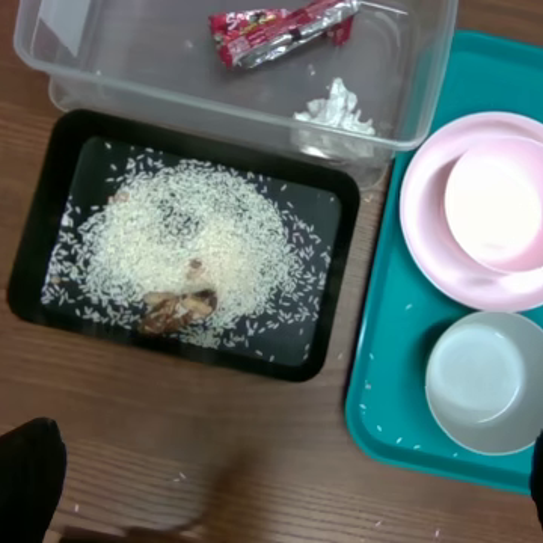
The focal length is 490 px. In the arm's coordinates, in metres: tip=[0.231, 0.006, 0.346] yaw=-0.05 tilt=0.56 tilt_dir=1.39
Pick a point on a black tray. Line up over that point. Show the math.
Black tray: pixel (26, 240)
Spot straight below the gripper: (268, 347)
Gap right in the image ~ -0.204 m
Gap up in the image ~ 0.089 m
Image right, in the arm's axes = (cos(yaw), sin(yaw)) = (cos(-0.05), sin(-0.05)) = (0.999, -0.050)
Image up, in the arm's axes = (-sin(yaw), cos(yaw)) = (0.050, 0.999)
Move = gap right * image right + gap up * image up = -0.204 * (0.999, -0.050) + 0.089 * (0.050, 0.999) = (-0.199, 0.099) m
Target = tip + move = (0.231, 0.006) + (-0.199, 0.099) = (0.032, 0.105) m
Length of the move = sqrt((-0.199)**2 + 0.099**2) = 0.222 m
Lined up to begin with (within 0.02 m)? 0.222 >= 0.02, so no
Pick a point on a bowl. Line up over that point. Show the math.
Bowl: pixel (495, 382)
Spot straight below the gripper: (268, 347)
Gap right in the image ~ 0.209 m
Gap up in the image ~ -0.032 m
Image right, in the arm's axes = (cos(yaw), sin(yaw)) = (cos(-0.05), sin(-0.05)) = (0.999, -0.050)
Image up, in the arm's axes = (-sin(yaw), cos(yaw)) = (0.050, 0.999)
Move = gap right * image right + gap up * image up = 0.209 * (0.999, -0.050) + (-0.032) * (0.050, 0.999) = (0.207, -0.042) m
Target = tip + move = (0.231, 0.006) + (0.207, -0.042) = (0.438, -0.036) m
Length of the move = sqrt(0.207**2 + (-0.042)**2) = 0.211 m
Lined up to begin with (within 0.02 m)? 0.211 >= 0.02, so no
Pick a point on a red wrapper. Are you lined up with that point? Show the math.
Red wrapper: pixel (281, 30)
Spot straight below the gripper: (268, 347)
Gap right in the image ~ 0.007 m
Gap up in the image ~ 0.274 m
Image right, in the arm's axes = (cos(yaw), sin(yaw)) = (cos(-0.05), sin(-0.05)) = (0.999, -0.050)
Image up, in the arm's axes = (-sin(yaw), cos(yaw)) = (0.050, 0.999)
Move = gap right * image right + gap up * image up = 0.007 * (0.999, -0.050) + 0.274 * (0.050, 0.999) = (0.021, 0.273) m
Target = tip + move = (0.231, 0.006) + (0.021, 0.273) = (0.252, 0.279) m
Length of the move = sqrt(0.021**2 + 0.273**2) = 0.274 m
Lined up (within 0.02 m)? 0.274 >= 0.02, so no
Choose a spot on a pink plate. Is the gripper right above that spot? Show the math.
Pink plate: pixel (423, 217)
Spot straight below the gripper: (268, 347)
Gap right in the image ~ 0.140 m
Gap up in the image ~ 0.119 m
Image right, in the arm's axes = (cos(yaw), sin(yaw)) = (cos(-0.05), sin(-0.05)) = (0.999, -0.050)
Image up, in the arm's axes = (-sin(yaw), cos(yaw)) = (0.050, 0.999)
Move = gap right * image right + gap up * image up = 0.140 * (0.999, -0.050) + 0.119 * (0.050, 0.999) = (0.146, 0.112) m
Target = tip + move = (0.231, 0.006) + (0.146, 0.112) = (0.377, 0.118) m
Length of the move = sqrt(0.146**2 + 0.112**2) = 0.184 m
Lined up (within 0.02 m)? 0.184 >= 0.02, so no
